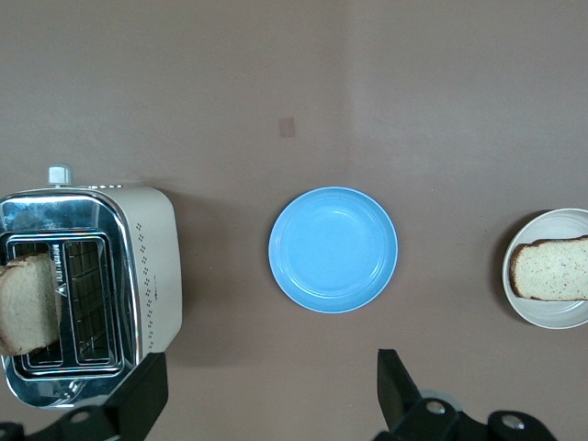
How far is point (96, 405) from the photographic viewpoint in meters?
0.108

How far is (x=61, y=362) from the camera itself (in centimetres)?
39.5

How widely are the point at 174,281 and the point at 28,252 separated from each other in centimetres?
18.0

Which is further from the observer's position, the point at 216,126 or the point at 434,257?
the point at 434,257

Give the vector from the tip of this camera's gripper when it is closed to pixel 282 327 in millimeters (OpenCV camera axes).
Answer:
(-13, 106, 416)

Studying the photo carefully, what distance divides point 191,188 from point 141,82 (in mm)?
172

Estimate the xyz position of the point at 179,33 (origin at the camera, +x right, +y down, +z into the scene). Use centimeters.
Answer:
(-17.2, -28.0, 51.7)

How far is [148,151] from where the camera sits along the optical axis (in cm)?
53.7

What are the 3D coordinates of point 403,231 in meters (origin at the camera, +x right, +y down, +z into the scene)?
(0.170, 0.011, 0.567)

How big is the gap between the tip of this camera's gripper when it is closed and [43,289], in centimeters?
33.9

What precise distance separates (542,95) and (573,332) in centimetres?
39.6

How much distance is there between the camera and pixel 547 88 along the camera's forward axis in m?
0.544

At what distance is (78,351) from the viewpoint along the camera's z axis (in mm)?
396

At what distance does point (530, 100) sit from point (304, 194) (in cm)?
38.0

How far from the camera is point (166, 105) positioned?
53.0 centimetres

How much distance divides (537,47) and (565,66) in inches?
2.09

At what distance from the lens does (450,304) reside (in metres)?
0.585

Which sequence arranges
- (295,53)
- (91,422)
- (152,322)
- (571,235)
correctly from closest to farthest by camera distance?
(91,422) < (152,322) < (295,53) < (571,235)

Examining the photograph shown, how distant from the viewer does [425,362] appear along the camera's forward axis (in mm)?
597

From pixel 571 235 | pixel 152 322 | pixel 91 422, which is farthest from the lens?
pixel 571 235

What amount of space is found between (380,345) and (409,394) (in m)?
0.508

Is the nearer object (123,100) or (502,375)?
(123,100)

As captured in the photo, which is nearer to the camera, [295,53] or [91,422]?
[91,422]

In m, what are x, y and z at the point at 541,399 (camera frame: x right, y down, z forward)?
(0.424, 0.303, 0.612)

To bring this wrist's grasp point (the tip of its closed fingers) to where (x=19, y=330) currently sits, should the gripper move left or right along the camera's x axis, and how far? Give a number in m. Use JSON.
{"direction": "left", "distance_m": 0.272}

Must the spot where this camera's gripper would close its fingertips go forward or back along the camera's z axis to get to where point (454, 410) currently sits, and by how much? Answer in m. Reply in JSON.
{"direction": "back", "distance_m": 0.060}

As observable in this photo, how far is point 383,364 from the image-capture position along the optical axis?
138mm
